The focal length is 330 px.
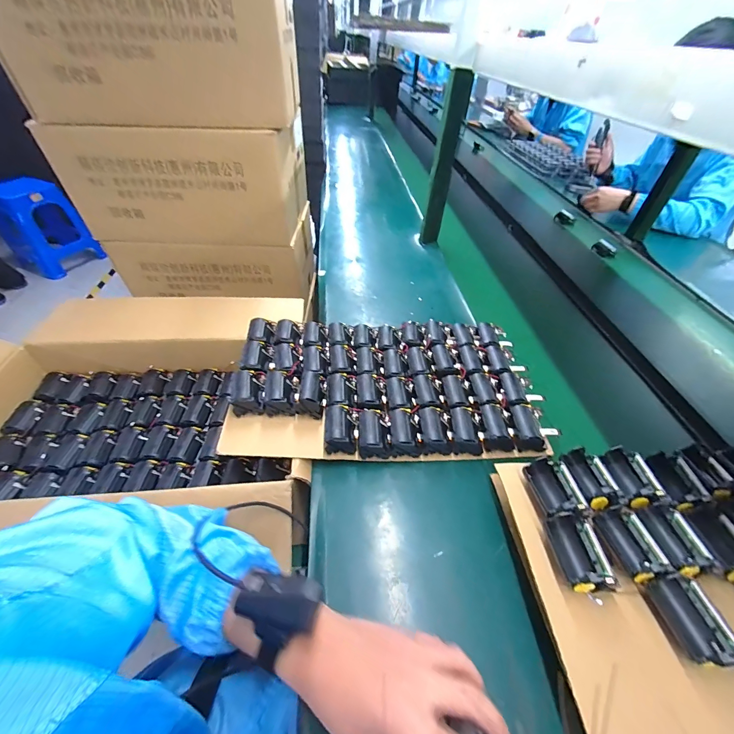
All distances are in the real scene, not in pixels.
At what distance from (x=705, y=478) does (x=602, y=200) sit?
3.852 feet

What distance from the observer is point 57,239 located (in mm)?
1885

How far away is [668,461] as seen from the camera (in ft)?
1.493

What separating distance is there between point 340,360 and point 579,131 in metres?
2.074

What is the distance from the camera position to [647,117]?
0.330m

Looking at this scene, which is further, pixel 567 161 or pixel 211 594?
pixel 567 161

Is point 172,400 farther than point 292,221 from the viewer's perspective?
No

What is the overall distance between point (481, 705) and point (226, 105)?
3.293 feet

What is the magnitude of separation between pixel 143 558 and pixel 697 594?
0.541 m

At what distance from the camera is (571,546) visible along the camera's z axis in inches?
14.78

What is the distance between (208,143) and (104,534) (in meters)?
0.760

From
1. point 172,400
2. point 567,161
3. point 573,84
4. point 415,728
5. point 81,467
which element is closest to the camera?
point 415,728

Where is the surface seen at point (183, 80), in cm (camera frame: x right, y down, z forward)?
(-35.6, -55.7, 65.0)

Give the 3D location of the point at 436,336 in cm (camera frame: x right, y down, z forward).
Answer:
(13.8, -6.1, 66.1)

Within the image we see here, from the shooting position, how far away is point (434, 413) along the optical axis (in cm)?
52.6

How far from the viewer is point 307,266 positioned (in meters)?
1.101

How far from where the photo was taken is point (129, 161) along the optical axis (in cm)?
73.2

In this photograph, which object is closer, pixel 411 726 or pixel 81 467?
pixel 411 726

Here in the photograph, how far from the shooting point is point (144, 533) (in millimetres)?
310

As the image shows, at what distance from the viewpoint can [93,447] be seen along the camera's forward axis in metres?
0.579

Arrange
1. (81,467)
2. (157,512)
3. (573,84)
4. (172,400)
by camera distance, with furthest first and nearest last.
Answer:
(172,400) > (81,467) > (573,84) > (157,512)

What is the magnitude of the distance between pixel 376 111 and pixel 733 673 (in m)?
2.781

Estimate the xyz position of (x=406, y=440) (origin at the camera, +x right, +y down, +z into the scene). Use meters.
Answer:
(0.058, 0.109, 0.493)
